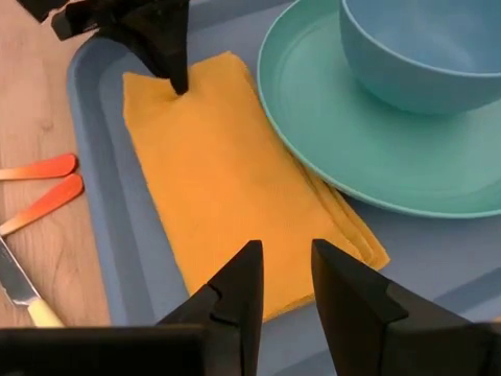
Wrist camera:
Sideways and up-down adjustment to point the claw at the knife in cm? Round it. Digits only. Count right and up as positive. (-18, -8)
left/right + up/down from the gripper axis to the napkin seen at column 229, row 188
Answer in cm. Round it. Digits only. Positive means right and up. (-3, -3)
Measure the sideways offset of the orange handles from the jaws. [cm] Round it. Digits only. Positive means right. -18
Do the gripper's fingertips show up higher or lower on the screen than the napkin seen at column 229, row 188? lower
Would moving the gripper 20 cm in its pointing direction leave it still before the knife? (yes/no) no
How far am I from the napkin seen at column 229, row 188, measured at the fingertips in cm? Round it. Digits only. 14
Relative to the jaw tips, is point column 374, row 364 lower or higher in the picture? lower
